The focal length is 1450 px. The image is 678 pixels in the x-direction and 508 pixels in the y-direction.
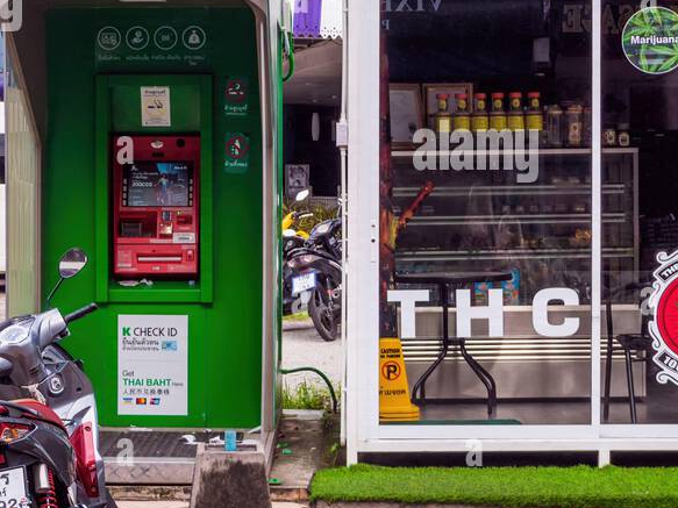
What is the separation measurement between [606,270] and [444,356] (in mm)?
978

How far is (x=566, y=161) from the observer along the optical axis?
771 cm

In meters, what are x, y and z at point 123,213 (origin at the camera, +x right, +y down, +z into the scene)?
(-1.20, -0.23, 8.33)

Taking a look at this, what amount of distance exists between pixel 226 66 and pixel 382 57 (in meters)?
1.06

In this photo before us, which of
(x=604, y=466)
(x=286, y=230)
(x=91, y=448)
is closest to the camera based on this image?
(x=91, y=448)

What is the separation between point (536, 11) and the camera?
25.4 feet

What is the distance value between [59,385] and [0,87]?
2157cm

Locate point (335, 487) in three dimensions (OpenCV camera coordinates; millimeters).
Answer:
(-13, 1124, 7066)

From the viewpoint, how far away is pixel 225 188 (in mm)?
8237

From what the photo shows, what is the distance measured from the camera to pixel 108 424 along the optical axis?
8454 mm

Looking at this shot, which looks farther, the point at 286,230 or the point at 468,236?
the point at 286,230

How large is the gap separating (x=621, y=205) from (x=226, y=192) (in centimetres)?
222

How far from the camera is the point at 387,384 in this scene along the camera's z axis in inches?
301

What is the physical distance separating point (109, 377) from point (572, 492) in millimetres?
2896

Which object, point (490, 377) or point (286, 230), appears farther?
point (286, 230)

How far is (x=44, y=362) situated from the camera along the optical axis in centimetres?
591

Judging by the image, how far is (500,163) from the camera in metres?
7.83

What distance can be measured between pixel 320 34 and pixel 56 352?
42.7 ft

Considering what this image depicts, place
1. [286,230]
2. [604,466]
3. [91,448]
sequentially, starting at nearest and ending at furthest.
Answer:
[91,448] → [604,466] → [286,230]

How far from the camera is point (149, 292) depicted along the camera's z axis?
8.31 m

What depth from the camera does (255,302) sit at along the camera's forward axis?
326 inches

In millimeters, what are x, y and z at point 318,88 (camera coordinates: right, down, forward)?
(-312, -2485, 21914)

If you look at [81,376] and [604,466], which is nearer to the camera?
[81,376]
